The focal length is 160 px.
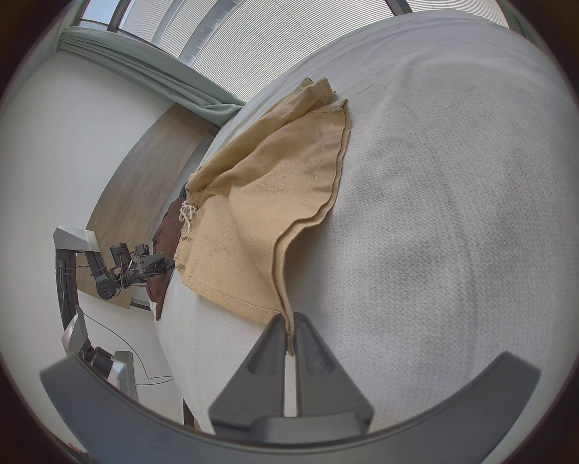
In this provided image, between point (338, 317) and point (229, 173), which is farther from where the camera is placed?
point (229, 173)

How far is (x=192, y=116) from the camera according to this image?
980 millimetres

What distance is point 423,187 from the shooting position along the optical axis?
0.222ft

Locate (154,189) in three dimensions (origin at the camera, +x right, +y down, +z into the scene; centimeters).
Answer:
(-83.8, -26.8, 77.7)

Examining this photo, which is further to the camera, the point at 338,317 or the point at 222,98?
the point at 222,98

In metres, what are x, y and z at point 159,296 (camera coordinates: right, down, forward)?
(-0.417, 0.205, 0.396)

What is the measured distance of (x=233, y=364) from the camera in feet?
0.363

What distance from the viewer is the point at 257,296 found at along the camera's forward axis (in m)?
0.112

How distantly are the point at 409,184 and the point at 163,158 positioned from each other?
1.281 m

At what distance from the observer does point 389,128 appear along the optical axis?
0.304ft

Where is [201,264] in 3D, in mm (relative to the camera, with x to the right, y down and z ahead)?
(-102, 37, 167)

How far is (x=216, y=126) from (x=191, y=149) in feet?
1.146

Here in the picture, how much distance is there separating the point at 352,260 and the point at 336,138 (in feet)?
0.347

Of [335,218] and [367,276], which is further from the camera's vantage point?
[335,218]

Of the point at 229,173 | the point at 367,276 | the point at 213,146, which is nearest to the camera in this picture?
the point at 367,276

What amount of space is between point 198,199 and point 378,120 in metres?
0.385

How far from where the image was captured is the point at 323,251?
0.324 feet

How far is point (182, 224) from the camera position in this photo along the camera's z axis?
43.0cm

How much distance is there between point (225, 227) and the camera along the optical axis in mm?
175

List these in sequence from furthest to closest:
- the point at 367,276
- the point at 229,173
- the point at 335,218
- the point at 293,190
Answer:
the point at 229,173
the point at 293,190
the point at 335,218
the point at 367,276

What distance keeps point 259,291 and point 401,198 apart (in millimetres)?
112

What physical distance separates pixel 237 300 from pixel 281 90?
57.3 cm

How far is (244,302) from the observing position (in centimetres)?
11.6
